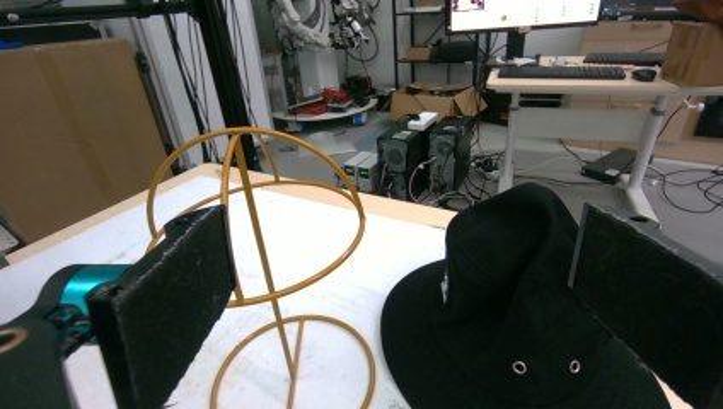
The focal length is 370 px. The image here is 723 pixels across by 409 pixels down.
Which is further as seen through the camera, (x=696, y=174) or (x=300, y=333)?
(x=696, y=174)

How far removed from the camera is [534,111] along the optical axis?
5.959 feet

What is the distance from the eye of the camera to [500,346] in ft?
0.844

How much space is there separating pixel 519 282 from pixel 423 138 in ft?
5.579

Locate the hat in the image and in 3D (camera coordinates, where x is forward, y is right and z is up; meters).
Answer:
(514, 326), at (0.247, 0.102, -0.082)

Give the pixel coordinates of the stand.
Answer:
[265,256]

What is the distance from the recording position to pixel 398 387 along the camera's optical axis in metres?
0.343

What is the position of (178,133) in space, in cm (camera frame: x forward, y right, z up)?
(211.4, -105.0, 40.1)

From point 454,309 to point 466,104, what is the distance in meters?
2.663

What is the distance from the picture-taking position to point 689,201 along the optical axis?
178.7 centimetres

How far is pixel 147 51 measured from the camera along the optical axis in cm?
189.9

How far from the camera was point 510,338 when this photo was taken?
250mm

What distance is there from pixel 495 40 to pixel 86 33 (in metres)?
2.895

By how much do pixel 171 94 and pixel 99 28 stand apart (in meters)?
0.467

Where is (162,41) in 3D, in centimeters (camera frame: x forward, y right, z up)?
(190.0, -102.6, 83.7)

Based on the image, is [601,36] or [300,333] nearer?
[300,333]

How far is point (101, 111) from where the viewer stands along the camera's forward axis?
5.978 ft

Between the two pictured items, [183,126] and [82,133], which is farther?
[183,126]

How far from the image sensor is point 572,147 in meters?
2.472
